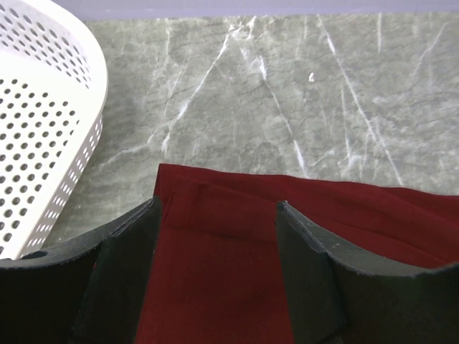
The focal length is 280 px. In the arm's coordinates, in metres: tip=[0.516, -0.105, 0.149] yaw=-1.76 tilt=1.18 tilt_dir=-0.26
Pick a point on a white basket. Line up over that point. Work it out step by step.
White basket: pixel (53, 68)
Going straight down, the gripper lands at: (201, 230)
Gap right in the image ≈ -0.153 m
Gap up in the image ≈ 0.149 m
Image right, in the arm's axes = (cos(yaw), sin(yaw)) = (cos(-1.76), sin(-1.76)) = (-0.188, -0.982)
Image up, in the arm's axes = (-sin(yaw), cos(yaw)) = (0.982, -0.188)
Move = gap right × image right + gap up × image up = -0.153 × (-0.188, -0.982) + 0.149 × (0.982, -0.188) = (0.175, 0.122) m
Goal = tip + move = (0.516, -0.105) + (0.175, 0.122) = (0.691, 0.017) m
Length of the move = √(0.175² + 0.122²) = 0.213 m
Lined up before moving (within 0.02 m)? 0.213 ≥ 0.02, so no
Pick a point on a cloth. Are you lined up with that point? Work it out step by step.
Cloth: pixel (216, 290)
Going straight down, the gripper lands at: (201, 230)
Gap right in the image ≈ 0.015 m
Gap up in the image ≈ -0.054 m
Image right, in the arm's axes = (cos(yaw), sin(yaw)) = (cos(-1.76), sin(-1.76)) = (-0.188, -0.982)
Image up, in the arm's axes = (-sin(yaw), cos(yaw)) = (0.982, -0.188)
Move = gap right × image right + gap up × image up = 0.015 × (-0.188, -0.982) + (-0.054) × (0.982, -0.188) = (-0.056, -0.005) m
Goal = tip + move = (0.516, -0.105) + (-0.056, -0.005) = (0.460, -0.110) m
Length of the move = √((-0.056)² + (-0.005)²) = 0.056 m
Lined up (within 0.02 m)? 0.056 ≥ 0.02, so no
